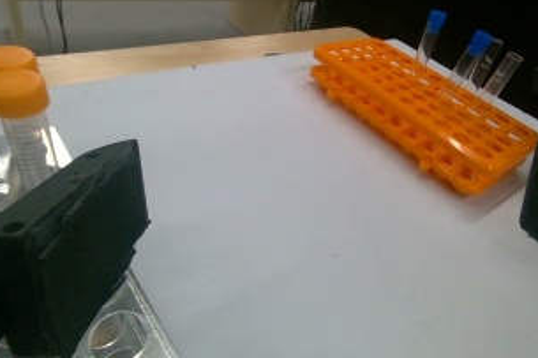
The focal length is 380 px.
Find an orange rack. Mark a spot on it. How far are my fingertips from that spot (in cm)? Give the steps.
Where the fingertips would meet: pixel (326, 153), depth ≈ 11.2 cm
Orange rack: pixel (468, 141), depth ≈ 35.8 cm
Forward = object depth - fingertip depth = 35.8 - 11.2 = 24.6 cm
Right of the fingertips ≈ 15.5 cm
Down from the fingertips ≈ -0.6 cm
Total distance = √(forward² + right² + down²) = √(24.6² + 15.5² + (-0.6)²) = 29.1 cm
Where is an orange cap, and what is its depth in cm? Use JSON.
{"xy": [13, 89], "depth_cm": 14.6}
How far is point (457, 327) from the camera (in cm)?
25.3
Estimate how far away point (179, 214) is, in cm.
27.7
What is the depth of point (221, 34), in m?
2.160
